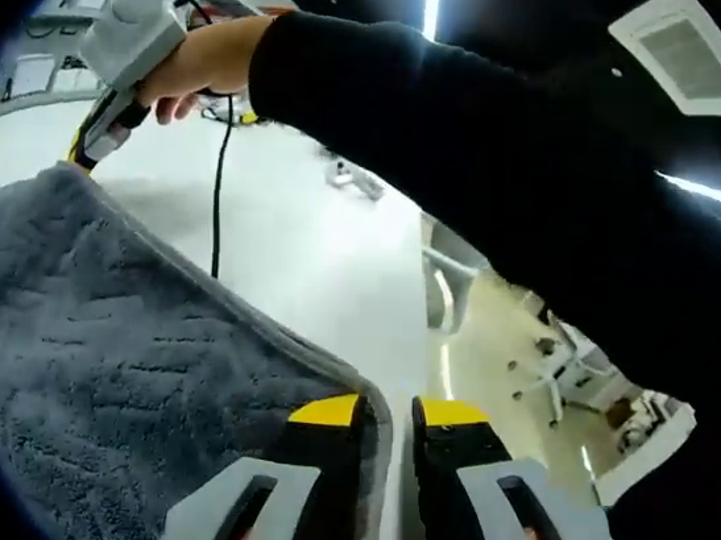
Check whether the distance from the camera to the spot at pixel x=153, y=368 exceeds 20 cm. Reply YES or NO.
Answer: NO
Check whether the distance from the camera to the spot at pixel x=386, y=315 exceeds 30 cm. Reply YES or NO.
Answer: NO
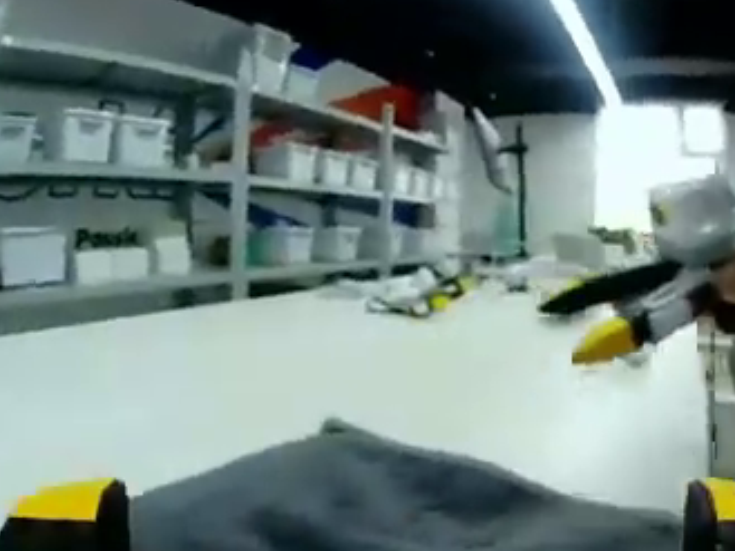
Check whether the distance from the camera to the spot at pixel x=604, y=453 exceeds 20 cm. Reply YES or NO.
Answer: YES
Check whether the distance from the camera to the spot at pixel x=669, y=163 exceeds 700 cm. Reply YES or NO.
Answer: NO
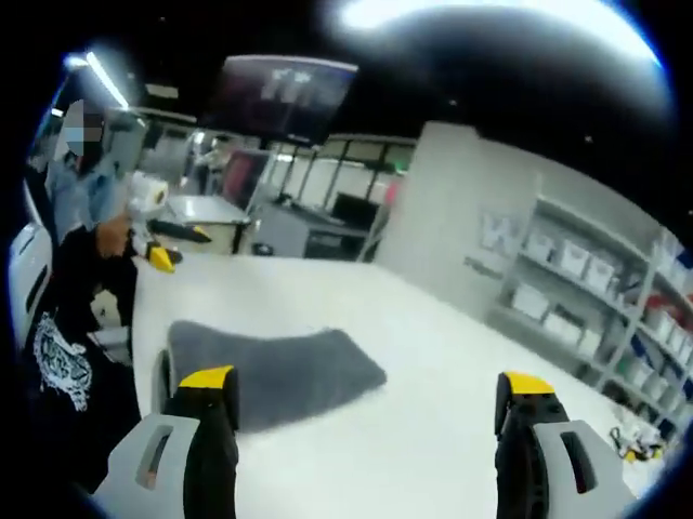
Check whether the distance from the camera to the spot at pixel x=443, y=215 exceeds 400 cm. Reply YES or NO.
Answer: NO
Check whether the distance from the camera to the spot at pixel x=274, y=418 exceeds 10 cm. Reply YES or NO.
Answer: YES
